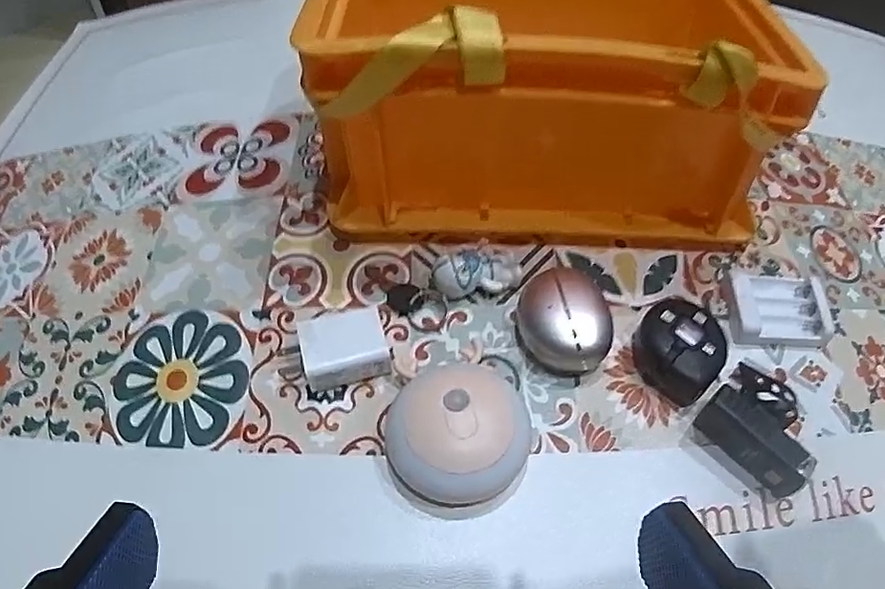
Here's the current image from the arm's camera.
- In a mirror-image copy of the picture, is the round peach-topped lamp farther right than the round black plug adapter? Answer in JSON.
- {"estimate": "yes"}
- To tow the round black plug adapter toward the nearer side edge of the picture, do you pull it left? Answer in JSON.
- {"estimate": "no"}
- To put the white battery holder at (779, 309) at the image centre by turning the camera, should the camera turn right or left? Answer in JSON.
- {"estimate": "right"}
